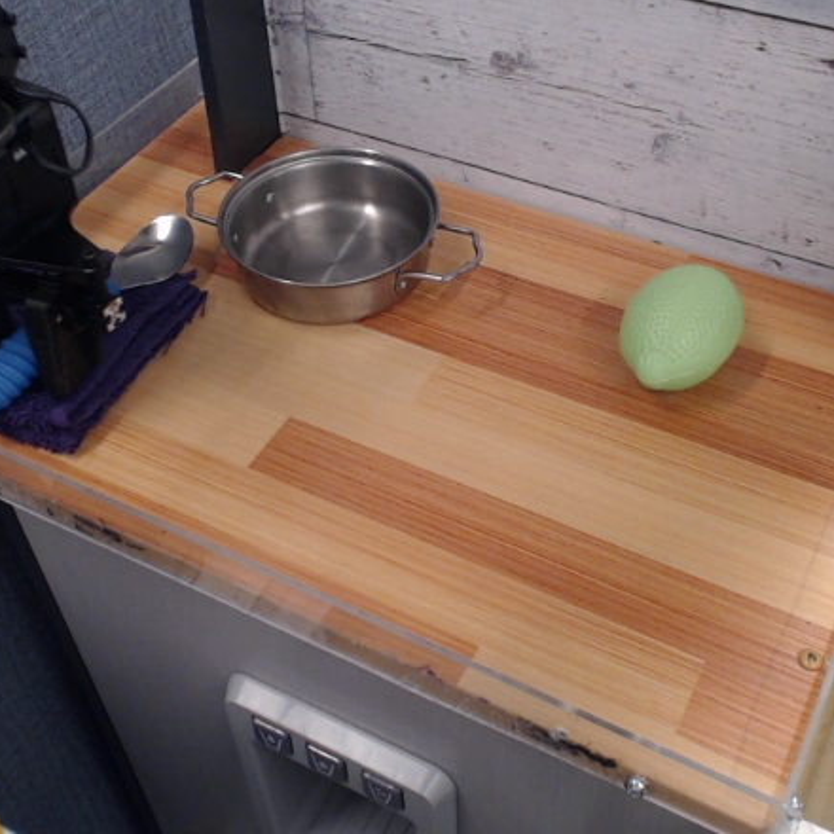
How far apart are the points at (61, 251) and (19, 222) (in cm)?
1.9
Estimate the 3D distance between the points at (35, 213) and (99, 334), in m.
0.05
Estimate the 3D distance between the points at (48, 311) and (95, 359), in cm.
4.8
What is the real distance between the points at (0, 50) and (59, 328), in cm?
10.0
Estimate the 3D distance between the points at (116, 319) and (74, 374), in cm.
4.0
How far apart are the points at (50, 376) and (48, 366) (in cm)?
0.6
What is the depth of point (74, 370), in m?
0.46
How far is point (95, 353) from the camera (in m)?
0.46
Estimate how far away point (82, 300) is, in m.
0.43
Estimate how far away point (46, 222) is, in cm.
43.4
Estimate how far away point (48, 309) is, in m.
0.42
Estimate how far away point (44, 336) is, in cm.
43.0
